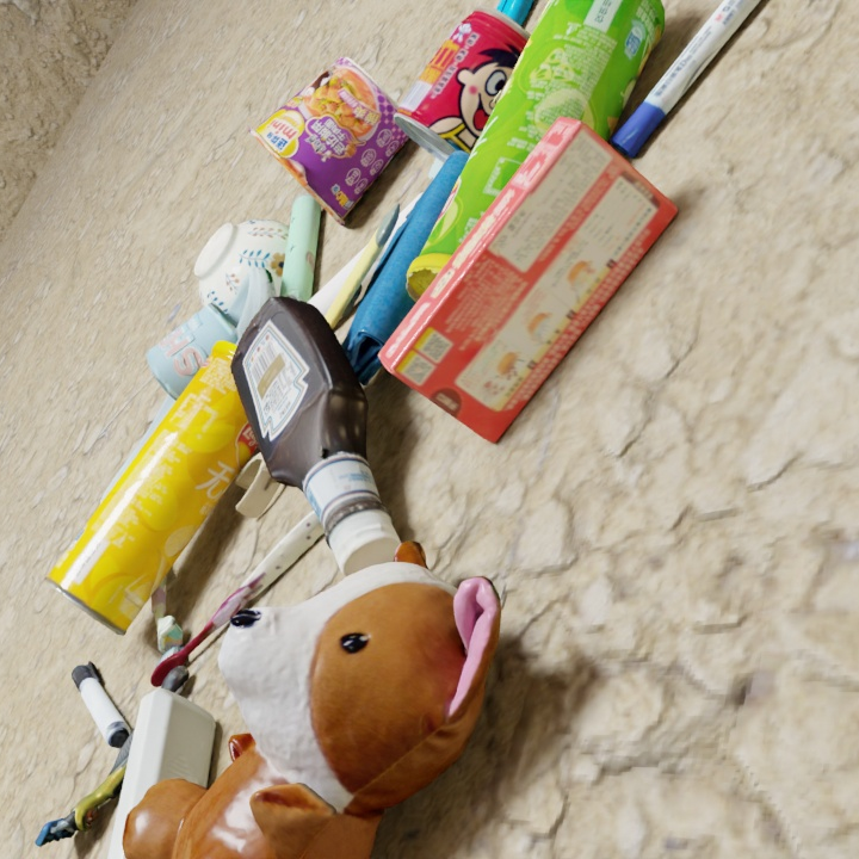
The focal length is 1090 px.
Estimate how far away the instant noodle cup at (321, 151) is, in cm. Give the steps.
Edge pixels: (254, 130), (346, 224)
Real span across the view ≈ 10.7 cm
Span in pixels = √((346 - 254)² + (224 - 130)²) = 132 px
Depth = focal length · real span / span in pixels = 1090 · 10.7 / 132 = 88.4 cm
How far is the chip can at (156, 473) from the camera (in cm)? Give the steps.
Edge pixels: (236, 345), (61, 590)
Real span across the view ≈ 21.5 cm
Span in pixels = √((236 - 61)² + (590 - 345)²) = 301 px
Depth = focal length · real span / span in pixels = 1090 · 21.5 / 301 = 77.9 cm
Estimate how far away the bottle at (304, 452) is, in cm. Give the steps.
Edge pixels: (267, 302), (364, 568)
Real span across the view ≈ 16.7 cm
Span in pixels = √((364 - 267)² + (568 - 302)²) = 283 px
Depth = focal length · real span / span in pixels = 1090 · 16.7 / 283 = 64.3 cm
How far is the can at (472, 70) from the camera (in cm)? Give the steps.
Edge pixels: (531, 0), (429, 152)
Real span across the view ≈ 12.7 cm
Span in pixels = √((531 - 429)² + (152 - 0)²) = 183 px
Depth = focal length · real span / span in pixels = 1090 · 12.7 / 183 = 75.6 cm
